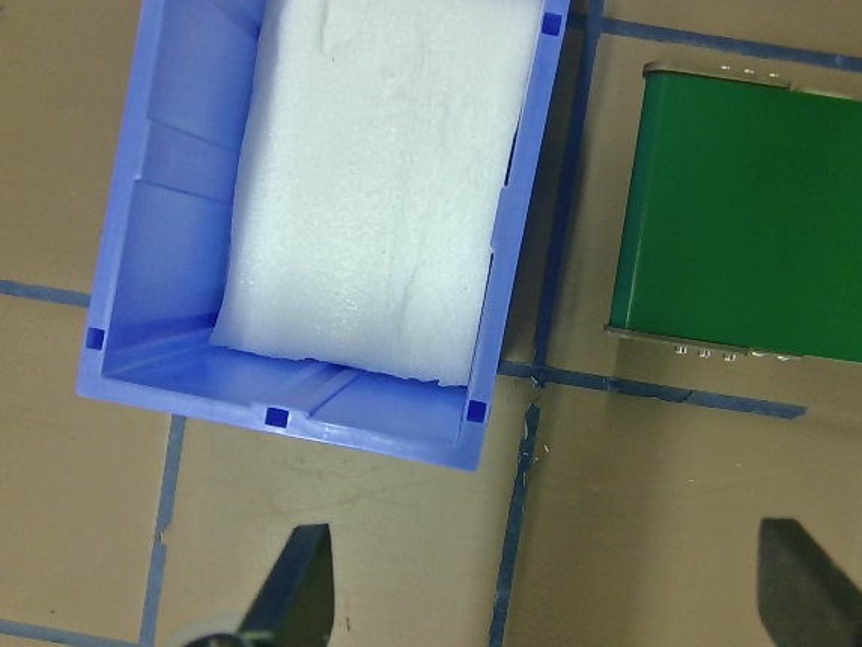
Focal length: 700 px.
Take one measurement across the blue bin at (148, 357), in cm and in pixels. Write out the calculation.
Real size ≈ 19.9 cm
Opposite edges: (122, 127), (528, 198)
Apparent size = √((528 − 122)² + (198 − 127)²) = 412 px
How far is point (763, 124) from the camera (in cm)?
39.9
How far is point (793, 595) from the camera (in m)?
0.128
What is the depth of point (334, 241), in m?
0.443
